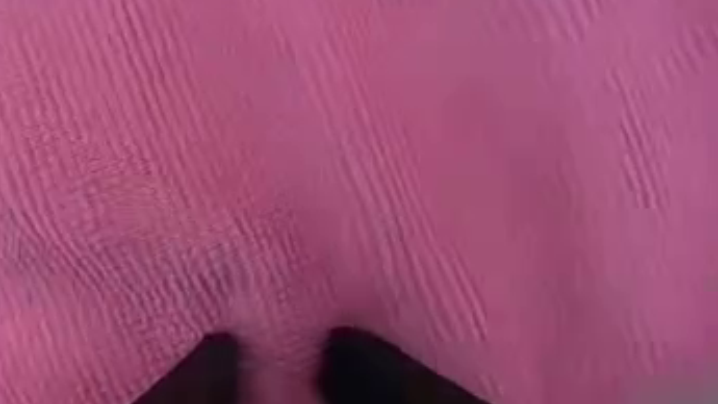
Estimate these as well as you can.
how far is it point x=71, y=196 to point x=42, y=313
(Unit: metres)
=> 0.019 m
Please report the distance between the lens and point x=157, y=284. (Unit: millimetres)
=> 103 mm
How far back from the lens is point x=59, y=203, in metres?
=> 0.100 m
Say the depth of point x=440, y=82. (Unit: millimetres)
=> 112 mm
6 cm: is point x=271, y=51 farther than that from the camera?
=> yes
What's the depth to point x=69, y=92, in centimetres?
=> 10.3 cm
